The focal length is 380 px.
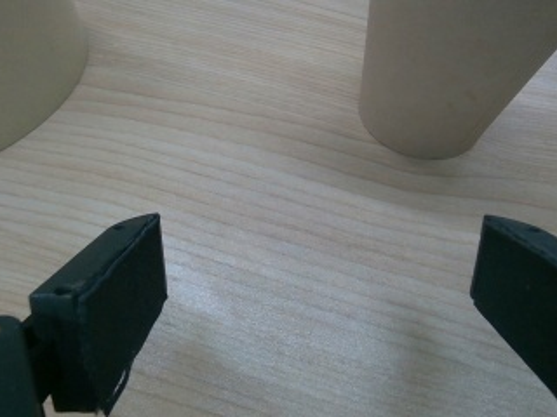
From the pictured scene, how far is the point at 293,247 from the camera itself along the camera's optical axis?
0.13 m

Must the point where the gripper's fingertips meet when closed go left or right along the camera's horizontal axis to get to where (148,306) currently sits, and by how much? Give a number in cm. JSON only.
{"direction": "left", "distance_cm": 3.9}

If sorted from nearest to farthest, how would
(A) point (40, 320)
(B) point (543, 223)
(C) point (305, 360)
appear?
(A) point (40, 320) < (C) point (305, 360) < (B) point (543, 223)

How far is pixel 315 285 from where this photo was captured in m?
0.13

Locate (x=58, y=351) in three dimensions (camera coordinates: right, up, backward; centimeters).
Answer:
(-3.6, -2.3, -6.1)

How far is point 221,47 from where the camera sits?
19.0cm

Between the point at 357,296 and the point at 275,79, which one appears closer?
the point at 357,296

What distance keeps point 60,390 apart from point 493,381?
0.371 ft

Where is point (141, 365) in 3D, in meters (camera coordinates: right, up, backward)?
(-0.041, -0.047, -0.114)

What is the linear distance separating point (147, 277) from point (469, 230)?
112mm

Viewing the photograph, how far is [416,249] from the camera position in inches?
5.23

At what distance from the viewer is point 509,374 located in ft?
0.37

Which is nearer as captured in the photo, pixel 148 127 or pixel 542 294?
pixel 542 294

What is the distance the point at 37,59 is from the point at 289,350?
14.8 centimetres

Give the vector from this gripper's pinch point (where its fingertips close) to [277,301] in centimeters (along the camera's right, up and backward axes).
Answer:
(-1.1, -2.4, -1.1)

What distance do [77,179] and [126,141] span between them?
0.081 ft

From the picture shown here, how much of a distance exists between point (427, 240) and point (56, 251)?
0.430 feet

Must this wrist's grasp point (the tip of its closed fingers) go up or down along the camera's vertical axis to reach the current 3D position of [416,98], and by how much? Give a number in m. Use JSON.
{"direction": "up", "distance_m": 0.044}

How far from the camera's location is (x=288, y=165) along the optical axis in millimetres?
151

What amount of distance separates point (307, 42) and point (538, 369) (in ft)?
0.56

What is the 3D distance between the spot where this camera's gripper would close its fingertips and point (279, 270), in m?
0.02

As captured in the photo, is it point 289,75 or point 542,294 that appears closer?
point 542,294

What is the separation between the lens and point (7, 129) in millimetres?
153

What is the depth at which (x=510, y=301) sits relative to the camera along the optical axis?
0.258 feet

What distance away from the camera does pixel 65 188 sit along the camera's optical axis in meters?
0.15

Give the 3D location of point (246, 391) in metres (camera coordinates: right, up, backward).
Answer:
(-0.009, -0.053, -0.110)

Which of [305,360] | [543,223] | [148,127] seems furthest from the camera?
[148,127]
